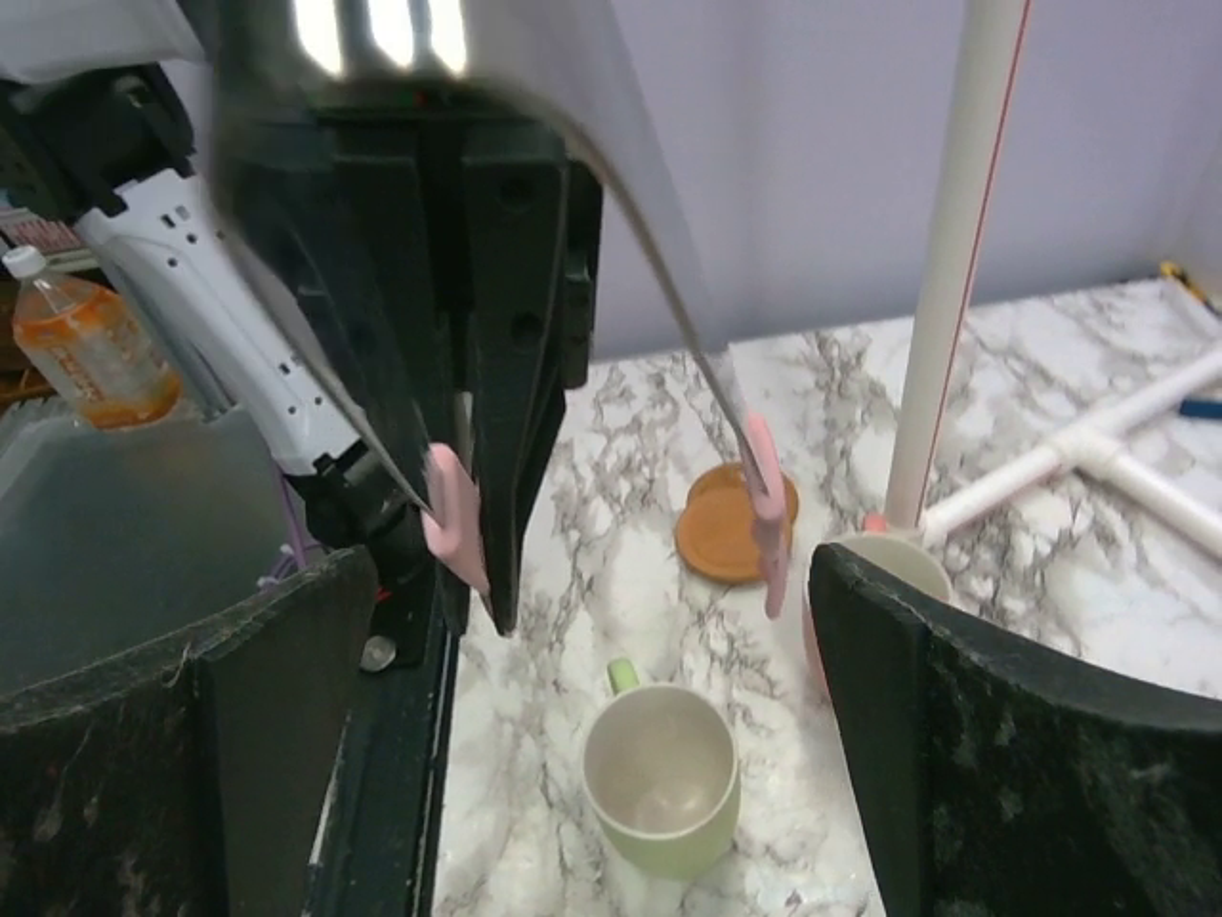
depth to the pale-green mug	0.442 meters.
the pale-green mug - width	0.083 meters.
